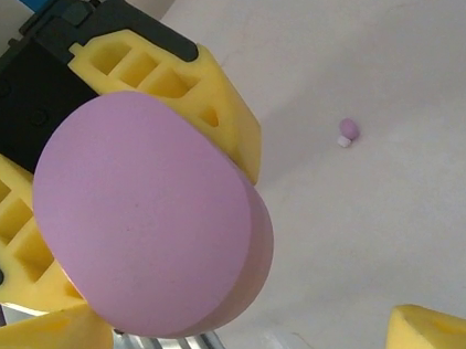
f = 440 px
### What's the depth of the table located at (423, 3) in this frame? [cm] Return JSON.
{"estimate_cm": 42.8}

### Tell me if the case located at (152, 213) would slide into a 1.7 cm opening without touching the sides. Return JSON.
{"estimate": false}

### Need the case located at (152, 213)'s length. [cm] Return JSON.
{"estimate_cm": 5.7}

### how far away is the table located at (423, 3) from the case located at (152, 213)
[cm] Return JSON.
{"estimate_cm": 43.2}

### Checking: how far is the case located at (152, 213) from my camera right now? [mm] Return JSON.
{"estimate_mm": 84}

